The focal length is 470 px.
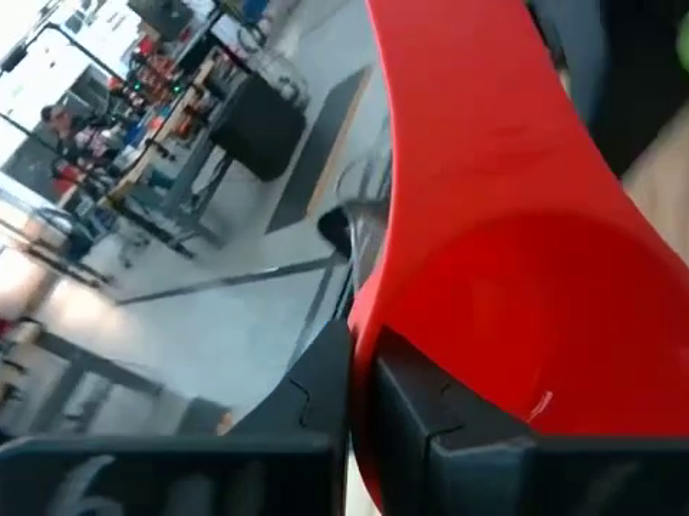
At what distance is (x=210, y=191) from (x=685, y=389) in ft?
12.118

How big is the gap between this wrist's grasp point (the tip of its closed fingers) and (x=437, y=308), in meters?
0.024

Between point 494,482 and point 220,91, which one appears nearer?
point 494,482

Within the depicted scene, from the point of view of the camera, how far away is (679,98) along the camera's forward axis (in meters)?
0.159

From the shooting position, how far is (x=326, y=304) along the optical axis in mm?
2147

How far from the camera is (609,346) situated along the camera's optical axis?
121mm

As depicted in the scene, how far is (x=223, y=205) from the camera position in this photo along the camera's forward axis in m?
4.036

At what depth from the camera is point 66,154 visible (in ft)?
11.366

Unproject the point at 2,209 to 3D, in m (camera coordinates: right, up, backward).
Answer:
(-2.751, 0.386, -3.544)

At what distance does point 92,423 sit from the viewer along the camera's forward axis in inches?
122.27

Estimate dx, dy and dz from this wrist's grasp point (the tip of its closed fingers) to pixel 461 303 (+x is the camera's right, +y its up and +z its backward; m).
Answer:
(0.027, 0.008, -0.012)

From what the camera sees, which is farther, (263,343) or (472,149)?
(263,343)

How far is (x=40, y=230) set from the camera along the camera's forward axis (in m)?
3.682

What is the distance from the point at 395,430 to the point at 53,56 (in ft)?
14.898

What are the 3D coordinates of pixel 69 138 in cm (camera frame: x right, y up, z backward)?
(-216.7, 94.4, -352.1)

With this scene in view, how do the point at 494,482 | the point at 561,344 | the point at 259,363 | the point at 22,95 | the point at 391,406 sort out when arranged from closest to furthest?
the point at 494,482 → the point at 391,406 → the point at 561,344 → the point at 259,363 → the point at 22,95

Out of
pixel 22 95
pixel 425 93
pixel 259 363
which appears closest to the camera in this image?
pixel 425 93

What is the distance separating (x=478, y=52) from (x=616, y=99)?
74 millimetres

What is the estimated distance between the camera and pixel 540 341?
12.5 cm

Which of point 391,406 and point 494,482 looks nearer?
point 494,482

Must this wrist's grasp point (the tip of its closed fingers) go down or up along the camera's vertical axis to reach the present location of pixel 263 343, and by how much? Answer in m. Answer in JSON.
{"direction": "down", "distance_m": 0.413}

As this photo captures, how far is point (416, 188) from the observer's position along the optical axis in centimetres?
9.5

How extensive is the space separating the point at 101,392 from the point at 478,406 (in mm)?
3614

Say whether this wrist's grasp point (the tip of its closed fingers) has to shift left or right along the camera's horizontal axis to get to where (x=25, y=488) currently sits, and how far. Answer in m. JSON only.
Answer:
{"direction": "left", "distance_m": 0.028}

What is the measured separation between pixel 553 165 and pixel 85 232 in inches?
165.40

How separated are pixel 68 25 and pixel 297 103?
1.948 metres

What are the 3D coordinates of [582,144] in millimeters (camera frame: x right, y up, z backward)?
(53, 25, -107)
